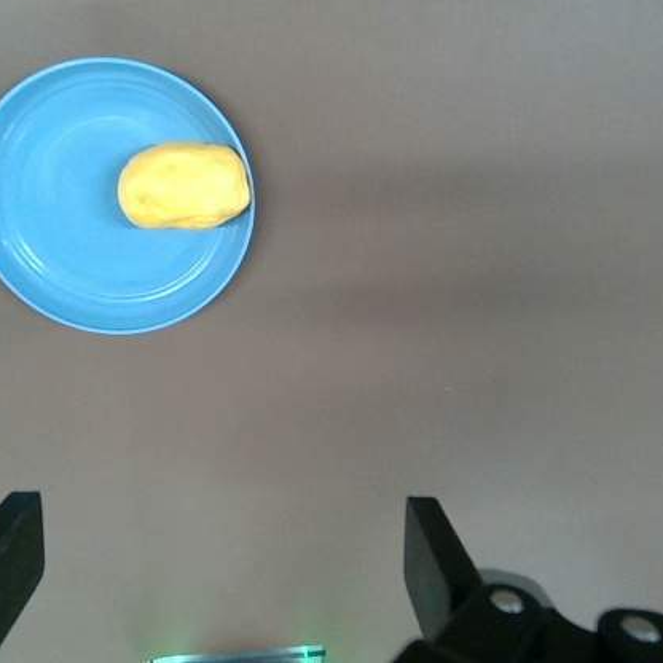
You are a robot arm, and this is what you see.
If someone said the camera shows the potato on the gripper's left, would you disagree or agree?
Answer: agree
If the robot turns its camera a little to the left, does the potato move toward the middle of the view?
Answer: yes
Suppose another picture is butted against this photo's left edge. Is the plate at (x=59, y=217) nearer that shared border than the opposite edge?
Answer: yes
